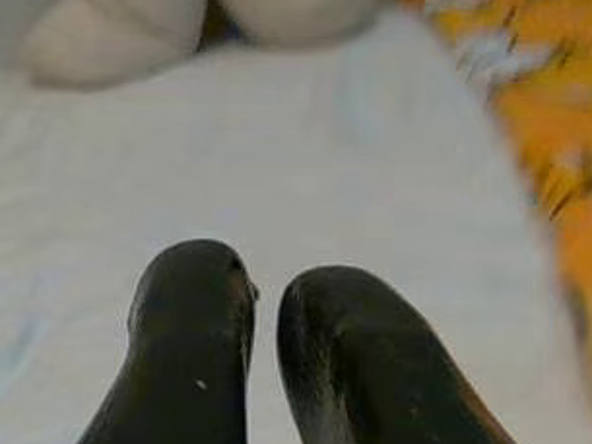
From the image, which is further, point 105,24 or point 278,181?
point 105,24

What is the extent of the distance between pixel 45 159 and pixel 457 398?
2.450 ft

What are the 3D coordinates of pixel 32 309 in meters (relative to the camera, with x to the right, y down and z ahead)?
(-0.177, 0.059, 0.514)

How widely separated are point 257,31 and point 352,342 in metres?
0.940

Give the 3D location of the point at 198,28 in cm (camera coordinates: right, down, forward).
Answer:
(-12.6, -24.8, 100.6)

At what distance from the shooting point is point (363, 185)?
615 millimetres

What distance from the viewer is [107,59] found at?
3.116 feet

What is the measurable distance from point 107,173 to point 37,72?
346 millimetres

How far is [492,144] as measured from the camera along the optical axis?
0.644 metres

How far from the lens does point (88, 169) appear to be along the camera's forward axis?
0.726m

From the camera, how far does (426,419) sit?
0.225 feet

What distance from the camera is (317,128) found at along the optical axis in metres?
0.736

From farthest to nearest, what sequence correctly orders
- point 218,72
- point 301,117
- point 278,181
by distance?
point 218,72 > point 301,117 > point 278,181

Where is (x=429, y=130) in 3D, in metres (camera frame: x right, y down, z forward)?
(0.112, -0.077, 0.689)

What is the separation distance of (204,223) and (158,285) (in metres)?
0.506

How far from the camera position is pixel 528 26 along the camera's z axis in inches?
34.40

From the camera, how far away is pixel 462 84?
30.42 inches

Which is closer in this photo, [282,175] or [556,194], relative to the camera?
[556,194]

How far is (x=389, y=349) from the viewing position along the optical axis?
0.078 m

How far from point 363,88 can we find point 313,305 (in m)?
0.731

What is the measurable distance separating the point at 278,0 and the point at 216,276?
0.899 meters

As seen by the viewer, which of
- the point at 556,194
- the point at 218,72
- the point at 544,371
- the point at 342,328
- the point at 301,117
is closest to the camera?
the point at 342,328

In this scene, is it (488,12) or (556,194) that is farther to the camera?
(488,12)
